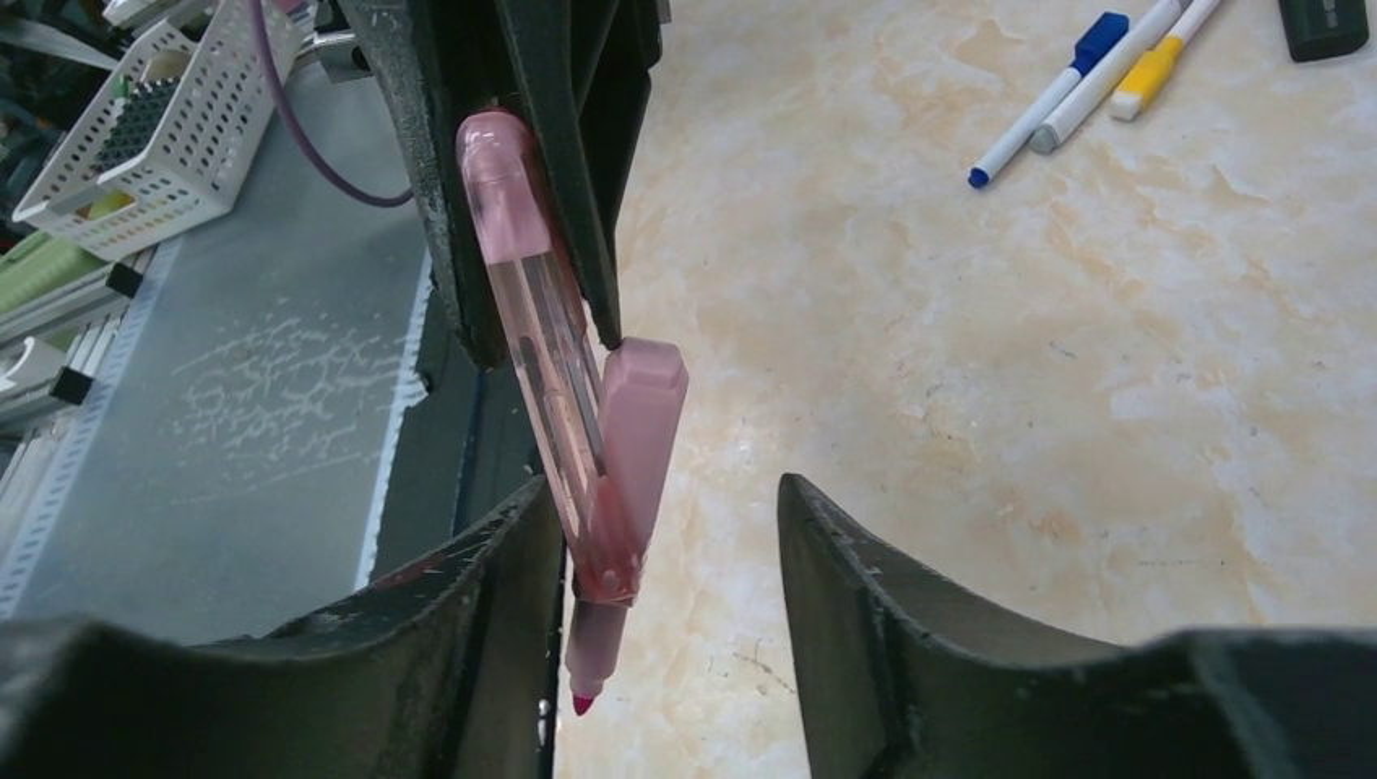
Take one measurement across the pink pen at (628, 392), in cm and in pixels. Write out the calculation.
Physical size ≈ 2.6 cm
Endpoints: (529, 413), (686, 380)
Apparent size = √((686 - 529)² + (413 - 380)²) = 160 px
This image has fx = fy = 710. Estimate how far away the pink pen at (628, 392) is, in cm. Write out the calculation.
Distance from the camera = focal length · physical size / apparent size = 710 · 2.6 / 160 = 11.5 cm
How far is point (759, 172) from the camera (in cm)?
39.7
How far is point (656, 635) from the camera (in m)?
0.296
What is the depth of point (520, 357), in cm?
11.0
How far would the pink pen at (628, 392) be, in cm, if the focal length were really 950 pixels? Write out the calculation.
Distance from the camera = focal length · physical size / apparent size = 950 · 2.6 / 160 = 15.4 cm
